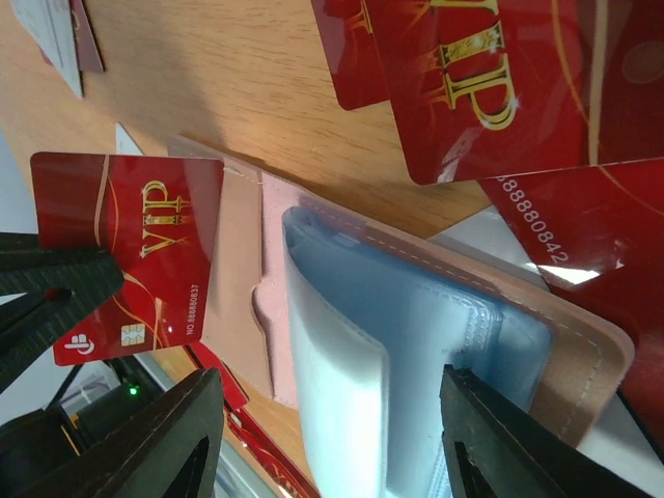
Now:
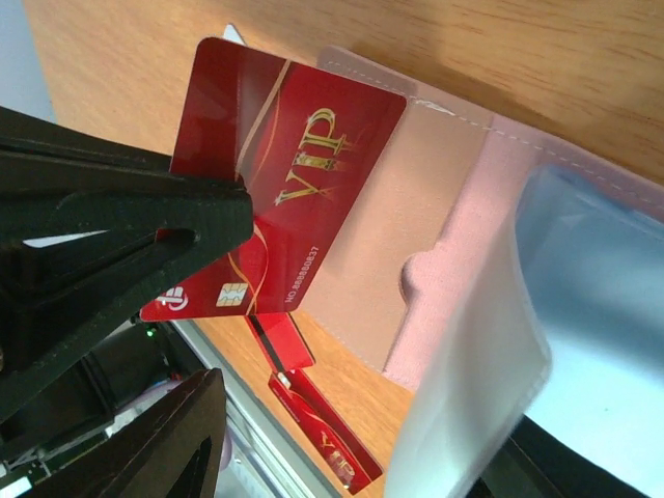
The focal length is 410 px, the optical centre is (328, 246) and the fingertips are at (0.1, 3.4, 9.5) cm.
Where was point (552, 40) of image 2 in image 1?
[286, 126]
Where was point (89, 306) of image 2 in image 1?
out of view
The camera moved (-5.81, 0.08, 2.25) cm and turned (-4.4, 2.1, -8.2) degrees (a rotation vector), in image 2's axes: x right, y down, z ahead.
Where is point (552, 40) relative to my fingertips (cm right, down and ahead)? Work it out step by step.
Match in image 1: (286, 126)
Lens distortion: small
With the camera's turn undone = (286, 126) rotated by (4.4, -2.1, 8.2) degrees = (290, 84)
Shift in x = 290 − 552 = -262 px
Pixels from centre = 290 − 328 = -38 px
Depth = (focal length × move right − pixels from centre × move ahead) ÷ shift = (410 × (-5.81) − (-38) × 2.25) ÷ (-262) = (-2382.1 − (-85.5)) ÷ (-262) = -2296.6 ÷ (-262) = 8.8 cm
Right of the camera = (x − centre x) × depth ÷ focal length = (552 − 328) × 8.8 ÷ 410 = 4.8 cm
Down from the camera = (y − centre y) × depth ÷ focal length = (40 − 246) × 8.8 ÷ 410 = -4.4 cm
From the fingertips = (right, down, depth) − fingertips = (4.8, -4.4, 8.8) − (0.1, 3.4, 9.5) = (4.7, -7.8, -0.7) cm
Would closing now pinch that exact spot? no
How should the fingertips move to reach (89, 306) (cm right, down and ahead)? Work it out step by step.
Match in image 1: out of view, so can't triangulate
Depth ≈ 9.5 cm
Right of the camera = (x − centre x) × depth ÷ focal length = (89 − 328) × 9.5 ÷ 410 = -5.5 cm
Down from the camera = (y − centre y) × depth ÷ focal length = (306 − 246) × 9.5 ÷ 410 = 1.4 cm
From the fingertips = (right, down, depth) − fingertips = (-5.5, 1.4, 9.5) − (0.1, 3.4, 9.5) = (-5.6, -2.0, 0.0) cm
Would closing now pinch that exact spot? no
